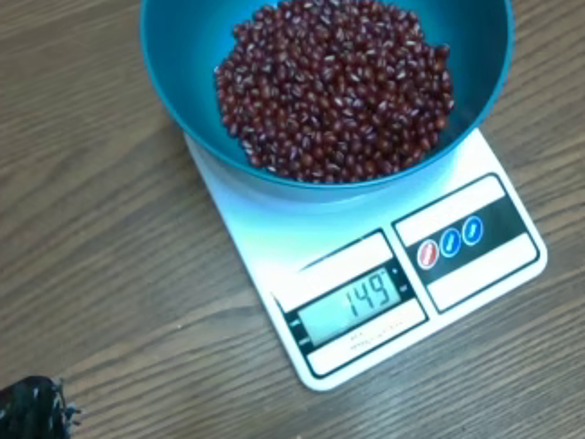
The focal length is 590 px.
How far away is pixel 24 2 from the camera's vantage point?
1.304ft

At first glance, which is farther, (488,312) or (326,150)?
(488,312)

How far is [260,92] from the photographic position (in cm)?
31.3

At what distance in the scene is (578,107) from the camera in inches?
14.04

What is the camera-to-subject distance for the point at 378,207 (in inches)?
12.63

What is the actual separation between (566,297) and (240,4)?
0.819 ft

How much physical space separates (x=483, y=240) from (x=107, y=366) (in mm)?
217

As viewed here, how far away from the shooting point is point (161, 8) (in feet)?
0.912

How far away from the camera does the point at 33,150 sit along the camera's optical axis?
0.367 metres

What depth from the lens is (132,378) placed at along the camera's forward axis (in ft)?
1.071

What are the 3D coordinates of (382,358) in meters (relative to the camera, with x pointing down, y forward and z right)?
(0.074, 0.308, 0.048)

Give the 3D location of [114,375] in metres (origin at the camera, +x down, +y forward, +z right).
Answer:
(0.084, 0.327, -0.095)

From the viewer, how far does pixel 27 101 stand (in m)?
0.377

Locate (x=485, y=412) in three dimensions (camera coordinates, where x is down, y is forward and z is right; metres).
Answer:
(0.105, 0.311, 0.105)

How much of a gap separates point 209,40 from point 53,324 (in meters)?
0.178

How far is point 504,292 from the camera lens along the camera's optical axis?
0.327 m

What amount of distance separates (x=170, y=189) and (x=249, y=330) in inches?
3.79

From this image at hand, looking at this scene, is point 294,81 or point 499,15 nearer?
point 499,15

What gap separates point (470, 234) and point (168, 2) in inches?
7.76

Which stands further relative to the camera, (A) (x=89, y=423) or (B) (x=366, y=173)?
(A) (x=89, y=423)

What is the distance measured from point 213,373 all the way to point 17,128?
0.631 ft
